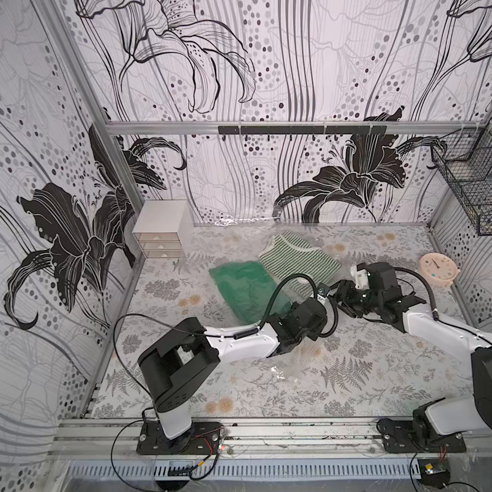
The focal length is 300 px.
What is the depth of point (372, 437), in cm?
76.1
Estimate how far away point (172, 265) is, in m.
1.108
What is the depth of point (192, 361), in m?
0.461
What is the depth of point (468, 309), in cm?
103.7
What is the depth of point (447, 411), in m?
0.588
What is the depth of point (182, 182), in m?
1.115
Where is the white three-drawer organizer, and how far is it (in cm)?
(162, 228), 102.5 cm
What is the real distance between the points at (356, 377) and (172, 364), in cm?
56.6
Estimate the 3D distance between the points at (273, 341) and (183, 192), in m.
0.769
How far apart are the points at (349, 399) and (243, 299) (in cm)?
42.7
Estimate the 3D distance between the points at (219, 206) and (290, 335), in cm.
70.0
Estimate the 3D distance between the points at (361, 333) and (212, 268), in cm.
56.0
